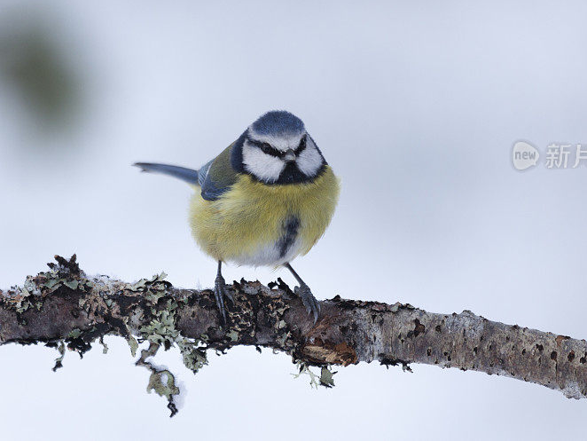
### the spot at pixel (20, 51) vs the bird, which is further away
the bird

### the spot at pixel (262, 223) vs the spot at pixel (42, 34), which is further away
the spot at pixel (262, 223)

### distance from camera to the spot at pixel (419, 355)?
about 33.2 cm

